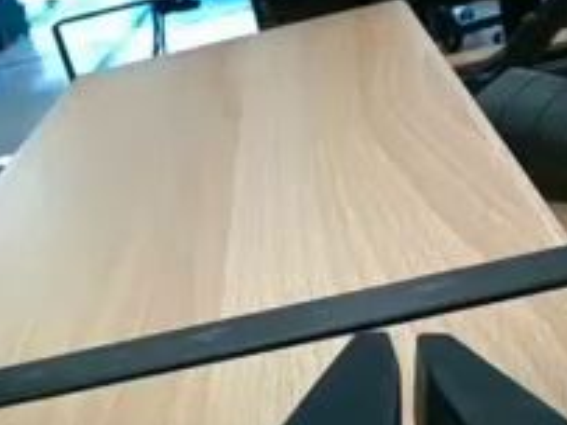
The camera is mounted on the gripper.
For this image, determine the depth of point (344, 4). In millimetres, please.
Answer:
about 712 mm
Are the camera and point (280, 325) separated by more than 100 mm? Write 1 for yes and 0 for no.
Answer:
1
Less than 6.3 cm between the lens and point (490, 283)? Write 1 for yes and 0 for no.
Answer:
0
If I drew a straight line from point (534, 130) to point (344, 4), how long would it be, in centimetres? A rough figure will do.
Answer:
about 21 cm
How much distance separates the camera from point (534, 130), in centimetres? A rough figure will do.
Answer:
about 57 cm
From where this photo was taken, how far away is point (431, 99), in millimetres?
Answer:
about 345 mm
